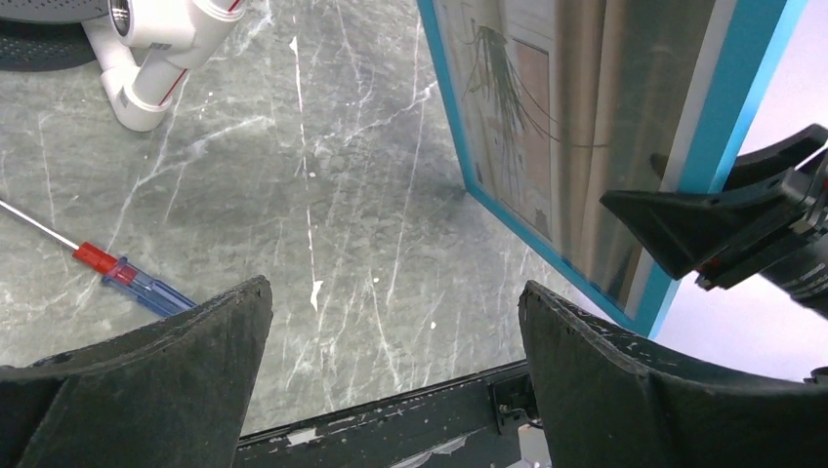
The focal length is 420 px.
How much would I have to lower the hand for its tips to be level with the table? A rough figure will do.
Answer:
0.28m
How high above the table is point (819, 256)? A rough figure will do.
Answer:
0.38m
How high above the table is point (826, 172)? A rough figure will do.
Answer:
0.39m
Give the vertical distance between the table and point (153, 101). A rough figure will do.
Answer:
0.06m
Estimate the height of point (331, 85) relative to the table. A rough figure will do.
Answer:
0.00m
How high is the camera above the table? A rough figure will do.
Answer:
0.39m
